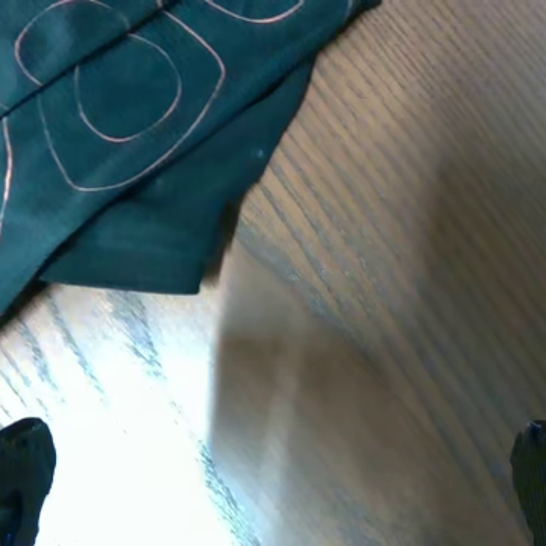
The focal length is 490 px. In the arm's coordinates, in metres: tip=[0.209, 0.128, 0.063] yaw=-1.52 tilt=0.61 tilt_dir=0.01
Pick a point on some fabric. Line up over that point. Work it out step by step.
Fabric: at (38, 135)
Spot straight below the gripper: (278, 404)
Offset right in the image ≈ -0.078 m
Offset up in the image ≈ 0.085 m
Image right, in the arm's axes = (cos(yaw), sin(yaw)) = (cos(-1.52), sin(-1.52)) = (0.051, -0.999)
Image up, in the arm's axes = (-sin(yaw), cos(yaw)) = (0.999, 0.051)
Move = offset right × image right + offset up × image up = -0.078 × (0.051, -0.999) + 0.085 × (0.999, 0.051) = (0.081, 0.082) m
Goal = tip + move = (0.209, 0.128) + (0.081, 0.082) = (0.290, 0.210) m
Length of the move = √(0.081² + 0.082²) = 0.115 m
Lined up before moving (within 0.02 m)? 0.115 ≥ 0.02, so no
